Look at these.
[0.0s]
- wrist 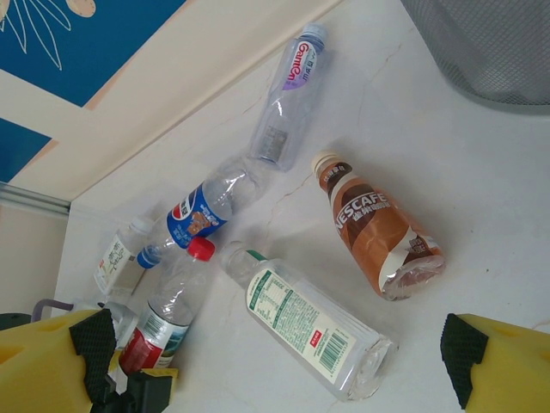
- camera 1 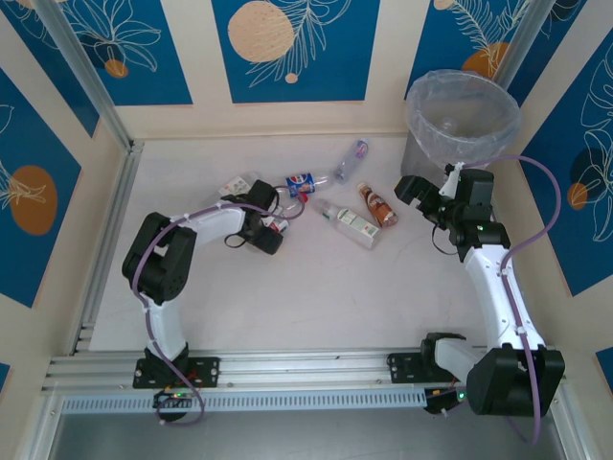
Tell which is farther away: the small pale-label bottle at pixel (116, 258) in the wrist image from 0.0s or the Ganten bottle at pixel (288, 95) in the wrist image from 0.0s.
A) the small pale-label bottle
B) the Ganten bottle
A
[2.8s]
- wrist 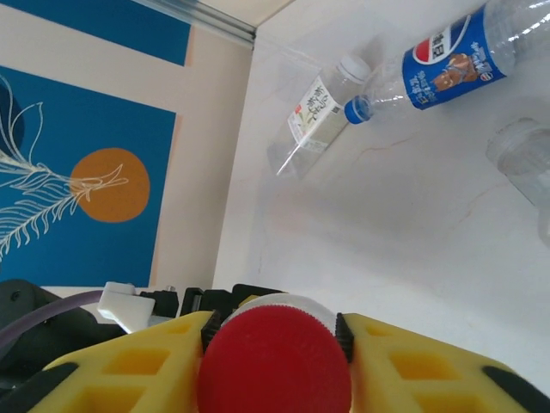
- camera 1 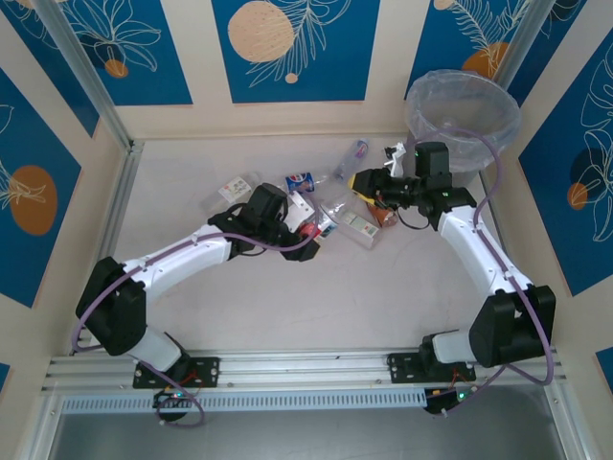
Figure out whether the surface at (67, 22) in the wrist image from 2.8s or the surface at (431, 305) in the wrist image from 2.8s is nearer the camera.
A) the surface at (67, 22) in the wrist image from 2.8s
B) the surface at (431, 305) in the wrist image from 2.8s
B
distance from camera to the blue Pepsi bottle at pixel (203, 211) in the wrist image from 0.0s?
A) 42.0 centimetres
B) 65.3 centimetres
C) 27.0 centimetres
A
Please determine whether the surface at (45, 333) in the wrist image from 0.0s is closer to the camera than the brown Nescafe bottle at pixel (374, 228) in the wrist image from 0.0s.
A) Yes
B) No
A
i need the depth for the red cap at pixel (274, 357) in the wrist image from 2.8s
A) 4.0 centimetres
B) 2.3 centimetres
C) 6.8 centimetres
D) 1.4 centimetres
C
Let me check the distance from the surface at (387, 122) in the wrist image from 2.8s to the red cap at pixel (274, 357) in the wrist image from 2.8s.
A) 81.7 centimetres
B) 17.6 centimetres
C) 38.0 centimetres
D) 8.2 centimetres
C
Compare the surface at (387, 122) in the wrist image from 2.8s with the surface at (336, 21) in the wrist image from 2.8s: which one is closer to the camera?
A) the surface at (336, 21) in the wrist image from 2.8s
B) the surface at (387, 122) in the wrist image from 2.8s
B
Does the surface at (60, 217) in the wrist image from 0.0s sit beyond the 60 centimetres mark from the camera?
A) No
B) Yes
B
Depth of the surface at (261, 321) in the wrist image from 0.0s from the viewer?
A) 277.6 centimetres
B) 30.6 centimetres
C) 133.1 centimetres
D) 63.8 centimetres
B
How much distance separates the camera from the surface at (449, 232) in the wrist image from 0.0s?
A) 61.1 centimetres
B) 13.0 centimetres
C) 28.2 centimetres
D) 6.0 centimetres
C
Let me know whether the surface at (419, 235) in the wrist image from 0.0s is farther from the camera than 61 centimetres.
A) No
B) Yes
A
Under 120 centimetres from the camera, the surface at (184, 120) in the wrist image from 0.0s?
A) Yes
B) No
A
